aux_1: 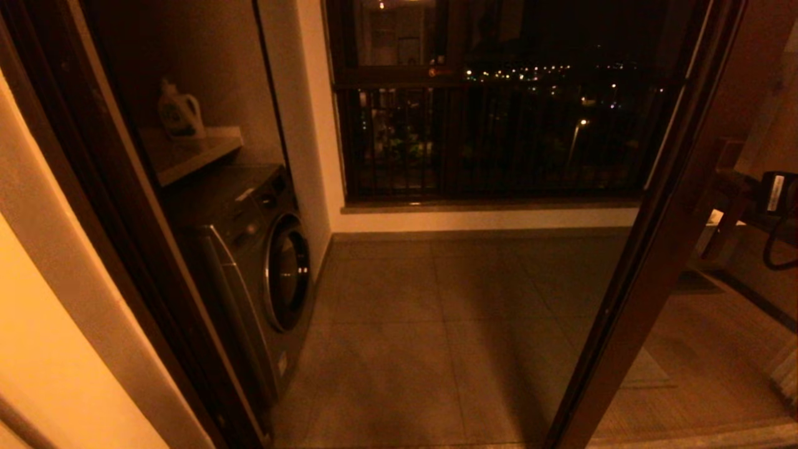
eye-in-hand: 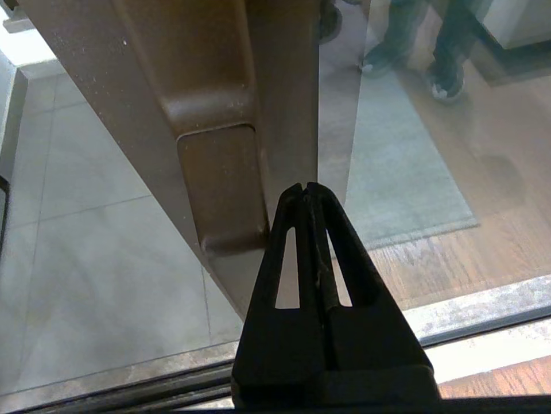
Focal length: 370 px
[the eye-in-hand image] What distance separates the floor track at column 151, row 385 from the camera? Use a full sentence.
The floor track at column 151, row 385 has a depth from the camera of 3.4 ft.

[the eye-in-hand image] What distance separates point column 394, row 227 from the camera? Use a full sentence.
Seen from the camera, point column 394, row 227 lies at a depth of 4.1 ft.

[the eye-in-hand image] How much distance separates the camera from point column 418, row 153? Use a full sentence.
Point column 418, row 153 lies at roughly 4.5 ft from the camera.

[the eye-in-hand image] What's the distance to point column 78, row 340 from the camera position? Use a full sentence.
Point column 78, row 340 appears at a camera distance of 3.8 ft.

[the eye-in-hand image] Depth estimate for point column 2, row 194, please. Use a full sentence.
The z-distance from the camera to point column 2, row 194 is 4.5 ft.

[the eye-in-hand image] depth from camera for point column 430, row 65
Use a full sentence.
The scene depth at point column 430, row 65 is 5.2 ft.

